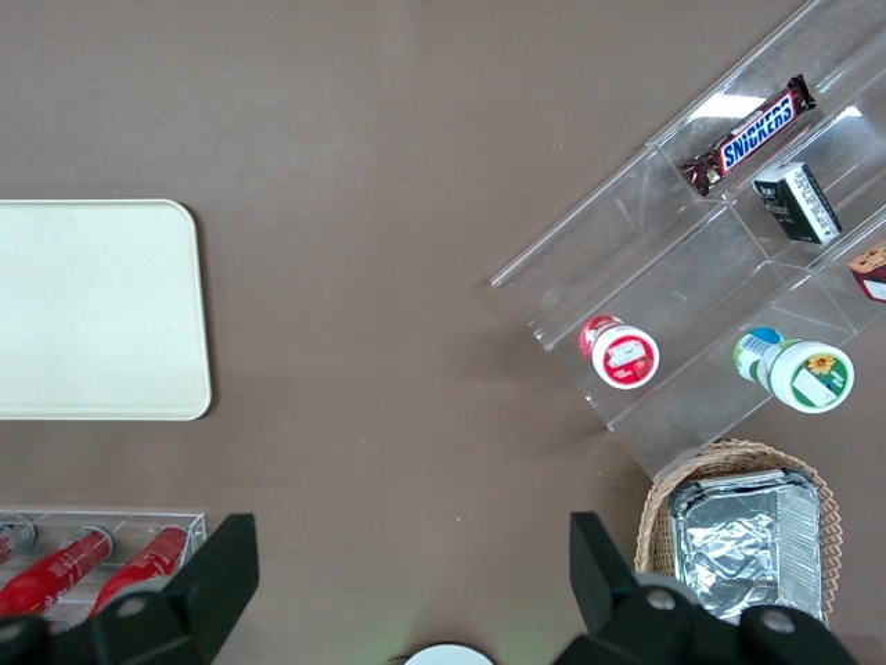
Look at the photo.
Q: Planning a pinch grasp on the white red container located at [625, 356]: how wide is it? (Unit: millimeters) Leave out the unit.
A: 46
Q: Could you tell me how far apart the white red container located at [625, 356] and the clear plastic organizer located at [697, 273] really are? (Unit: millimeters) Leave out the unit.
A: 242
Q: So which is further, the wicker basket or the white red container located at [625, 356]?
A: wicker basket
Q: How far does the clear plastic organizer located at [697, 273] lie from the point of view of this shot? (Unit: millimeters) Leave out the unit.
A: 608
